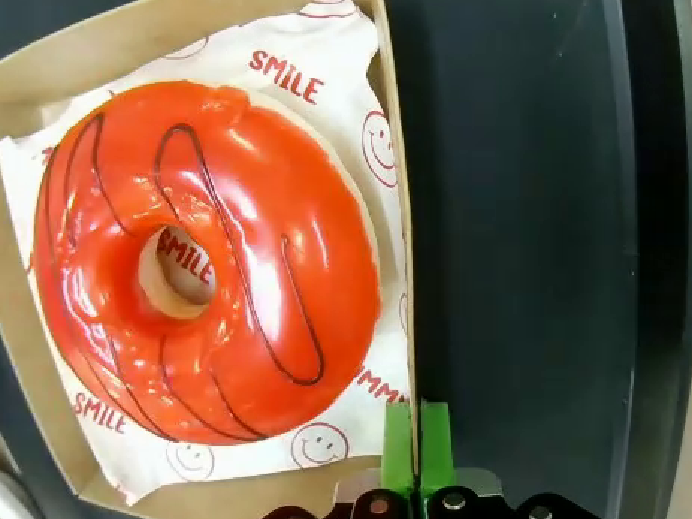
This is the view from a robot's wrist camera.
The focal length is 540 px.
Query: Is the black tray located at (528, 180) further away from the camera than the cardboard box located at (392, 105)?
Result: Yes.
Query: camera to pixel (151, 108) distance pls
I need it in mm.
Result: 109 mm.
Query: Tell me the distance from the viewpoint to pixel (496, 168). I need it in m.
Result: 0.131 m.
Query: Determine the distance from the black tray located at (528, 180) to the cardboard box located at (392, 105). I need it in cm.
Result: 4.5 cm.
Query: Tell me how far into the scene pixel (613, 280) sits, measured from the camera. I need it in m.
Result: 0.132 m.
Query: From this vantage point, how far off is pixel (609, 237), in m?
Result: 0.129 m.
